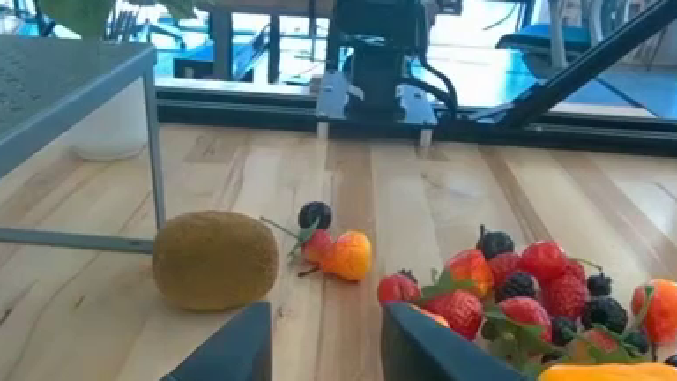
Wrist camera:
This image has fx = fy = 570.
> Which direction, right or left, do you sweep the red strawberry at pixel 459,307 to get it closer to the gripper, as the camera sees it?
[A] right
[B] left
B
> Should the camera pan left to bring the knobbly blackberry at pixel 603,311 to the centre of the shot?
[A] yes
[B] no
B
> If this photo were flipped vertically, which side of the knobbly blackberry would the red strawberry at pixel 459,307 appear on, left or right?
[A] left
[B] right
A
